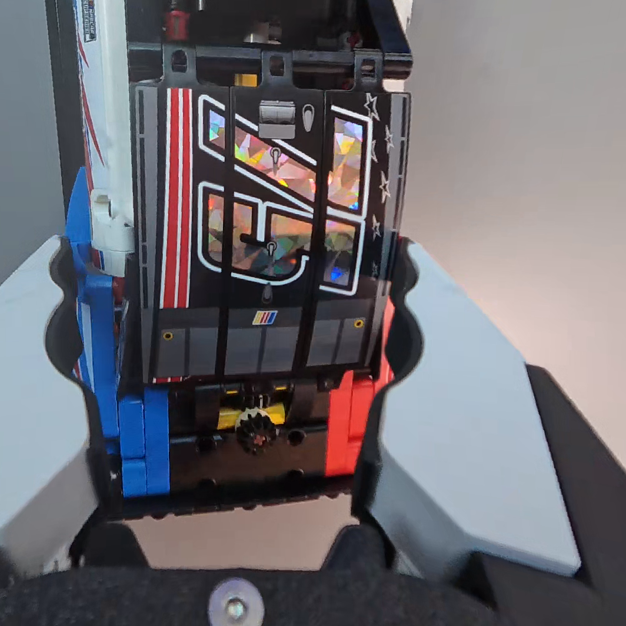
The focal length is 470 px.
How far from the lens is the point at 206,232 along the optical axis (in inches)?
4.60

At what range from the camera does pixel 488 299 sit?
24.1cm

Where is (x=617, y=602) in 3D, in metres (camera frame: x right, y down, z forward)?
(0.033, 0.032, 0.063)

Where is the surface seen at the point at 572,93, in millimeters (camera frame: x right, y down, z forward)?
(109, -97, 220)

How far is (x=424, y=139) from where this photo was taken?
0.670ft

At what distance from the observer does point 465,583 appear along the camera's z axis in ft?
0.227

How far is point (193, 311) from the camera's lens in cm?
12.3

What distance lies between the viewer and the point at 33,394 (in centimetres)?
7.4

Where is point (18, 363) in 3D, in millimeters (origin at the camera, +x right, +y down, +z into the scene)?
(-53, 9, 79)

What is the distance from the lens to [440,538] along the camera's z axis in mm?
70

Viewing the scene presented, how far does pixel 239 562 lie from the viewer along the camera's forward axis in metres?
0.243

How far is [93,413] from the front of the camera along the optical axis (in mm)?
73
